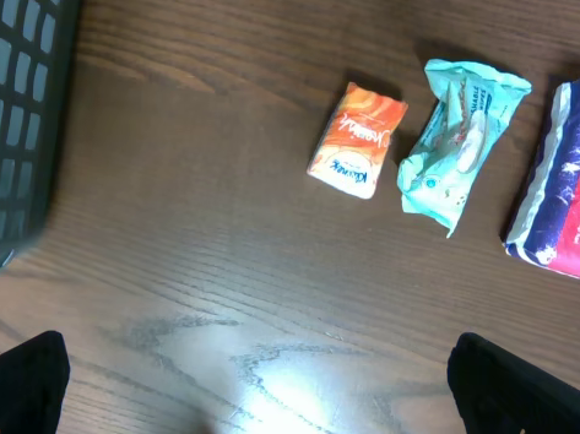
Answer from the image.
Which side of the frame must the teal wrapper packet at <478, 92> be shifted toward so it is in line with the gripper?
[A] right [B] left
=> B
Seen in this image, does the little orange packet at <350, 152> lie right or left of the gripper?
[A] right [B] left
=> A
